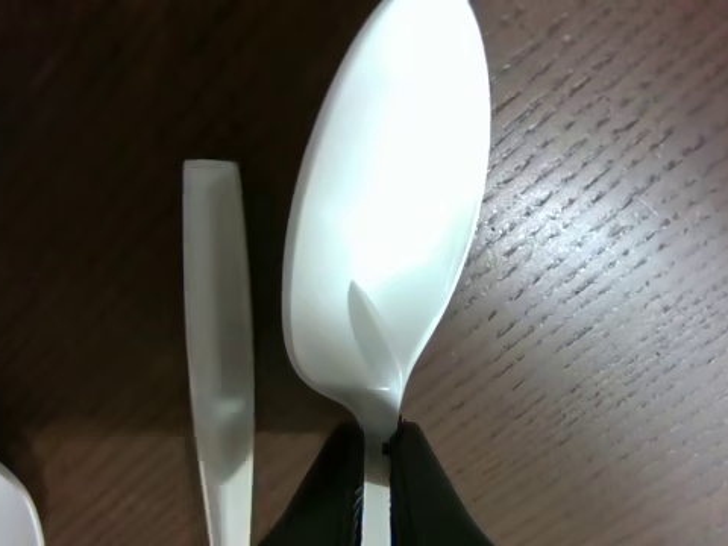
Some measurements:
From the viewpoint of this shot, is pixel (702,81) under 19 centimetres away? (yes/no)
Yes
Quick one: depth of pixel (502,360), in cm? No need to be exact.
10
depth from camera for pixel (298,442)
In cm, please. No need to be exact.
10
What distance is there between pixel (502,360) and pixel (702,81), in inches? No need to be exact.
2
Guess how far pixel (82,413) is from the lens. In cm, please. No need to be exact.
9
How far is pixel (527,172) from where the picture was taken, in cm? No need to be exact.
8
